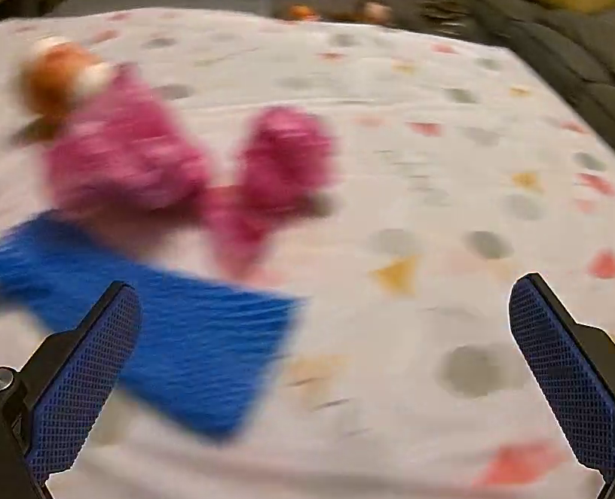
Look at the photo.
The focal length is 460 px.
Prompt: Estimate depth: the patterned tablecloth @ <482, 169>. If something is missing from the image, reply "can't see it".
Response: 35.5 centimeters

